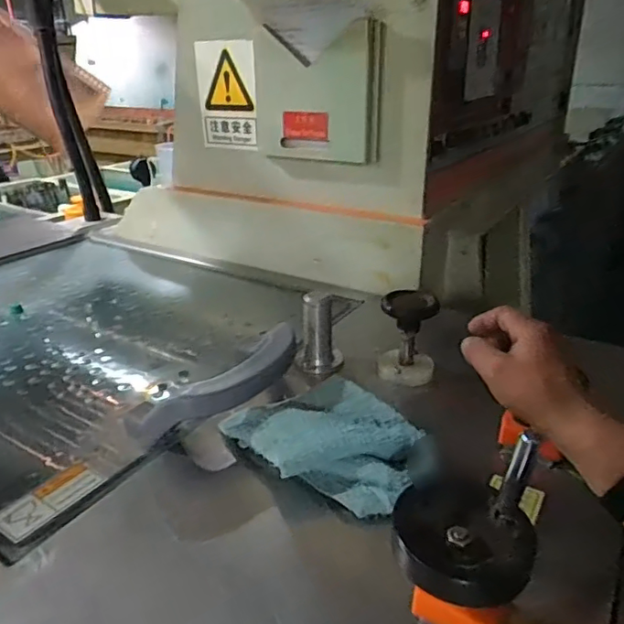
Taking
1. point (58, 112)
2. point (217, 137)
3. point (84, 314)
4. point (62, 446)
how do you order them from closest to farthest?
1. point (62, 446)
2. point (84, 314)
3. point (217, 137)
4. point (58, 112)

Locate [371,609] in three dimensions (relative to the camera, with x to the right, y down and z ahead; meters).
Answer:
(0.046, 0.230, 0.421)

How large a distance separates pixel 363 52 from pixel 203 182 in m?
0.469

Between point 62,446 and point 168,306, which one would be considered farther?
point 168,306

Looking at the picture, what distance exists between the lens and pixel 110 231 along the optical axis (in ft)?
4.462

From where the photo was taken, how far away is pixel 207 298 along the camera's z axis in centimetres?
104.2

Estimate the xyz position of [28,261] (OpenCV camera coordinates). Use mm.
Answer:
(-635, -114, 1216)

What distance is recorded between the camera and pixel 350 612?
42.1 cm

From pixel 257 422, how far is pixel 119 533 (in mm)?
175

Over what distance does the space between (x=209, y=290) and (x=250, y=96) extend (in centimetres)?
38.1

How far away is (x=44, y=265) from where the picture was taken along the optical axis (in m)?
1.194

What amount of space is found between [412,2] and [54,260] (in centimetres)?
91.2

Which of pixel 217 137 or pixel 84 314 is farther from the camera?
pixel 217 137

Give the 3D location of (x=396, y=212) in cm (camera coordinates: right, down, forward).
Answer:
(15.0, -17.6, 96.3)

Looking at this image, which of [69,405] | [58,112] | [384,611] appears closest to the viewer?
[384,611]

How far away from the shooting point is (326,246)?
107.2cm

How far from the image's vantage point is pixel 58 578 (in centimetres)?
44.9

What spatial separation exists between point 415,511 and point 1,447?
48.7 cm

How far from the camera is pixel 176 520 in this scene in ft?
1.640

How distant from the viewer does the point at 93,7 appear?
1.504m

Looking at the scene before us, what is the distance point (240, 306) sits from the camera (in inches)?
39.68

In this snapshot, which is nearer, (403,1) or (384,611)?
(384,611)

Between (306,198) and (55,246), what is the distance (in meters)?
0.659
